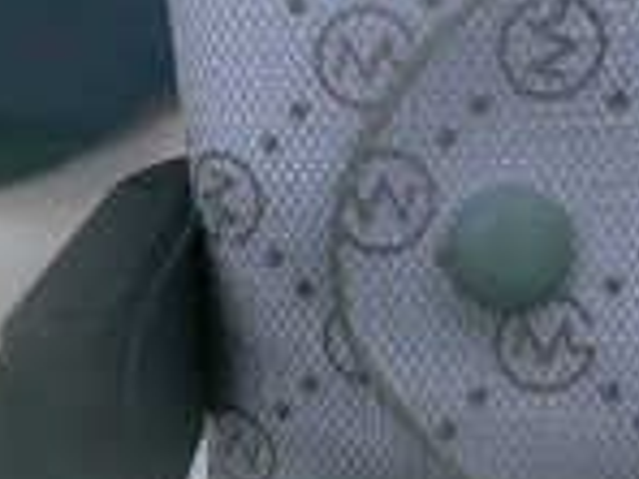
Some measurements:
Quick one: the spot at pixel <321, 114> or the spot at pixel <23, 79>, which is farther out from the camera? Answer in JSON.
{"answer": "spot at pixel <23, 79>"}
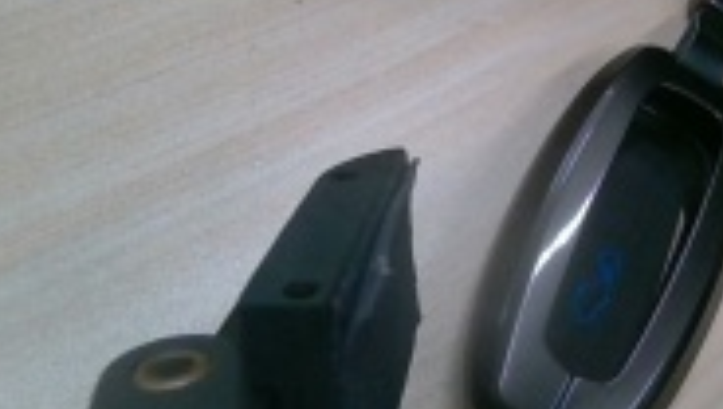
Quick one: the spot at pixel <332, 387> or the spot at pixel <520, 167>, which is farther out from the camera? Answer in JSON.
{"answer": "spot at pixel <520, 167>"}
